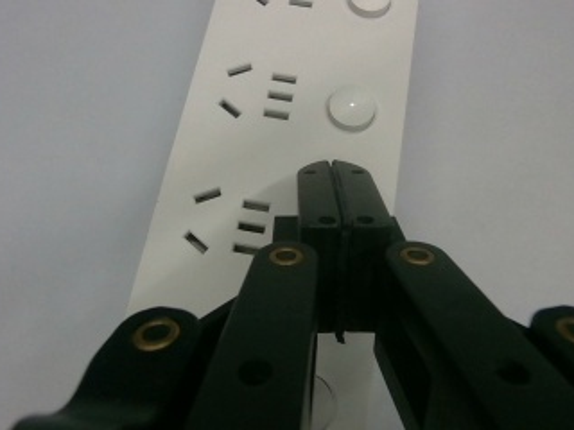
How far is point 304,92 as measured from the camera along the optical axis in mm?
127

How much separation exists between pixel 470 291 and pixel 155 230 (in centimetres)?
8.7

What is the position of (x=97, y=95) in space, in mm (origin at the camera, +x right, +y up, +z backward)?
(-77, 49, -161)

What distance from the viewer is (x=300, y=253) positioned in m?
0.077

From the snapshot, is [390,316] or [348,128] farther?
[348,128]

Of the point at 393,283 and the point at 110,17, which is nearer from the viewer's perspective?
the point at 393,283

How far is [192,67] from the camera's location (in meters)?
0.163

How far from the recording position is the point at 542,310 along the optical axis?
6.2 centimetres

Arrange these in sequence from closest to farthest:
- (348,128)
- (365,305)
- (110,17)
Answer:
(365,305) < (348,128) < (110,17)

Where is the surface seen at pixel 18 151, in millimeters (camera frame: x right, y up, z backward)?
(-104, 25, -155)

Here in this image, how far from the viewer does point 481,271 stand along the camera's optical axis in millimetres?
138

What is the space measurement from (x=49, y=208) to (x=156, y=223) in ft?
0.193

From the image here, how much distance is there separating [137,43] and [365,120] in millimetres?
108

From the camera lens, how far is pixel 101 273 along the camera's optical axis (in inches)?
5.53

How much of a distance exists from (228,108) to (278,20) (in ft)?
0.121

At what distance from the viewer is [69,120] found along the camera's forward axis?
0.158m

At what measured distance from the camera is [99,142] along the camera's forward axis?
155 mm

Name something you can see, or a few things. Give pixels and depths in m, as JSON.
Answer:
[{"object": "socket group", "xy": [232, 219], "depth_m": 0.116}, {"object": "round white button", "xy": [350, 106], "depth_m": 0.123}]
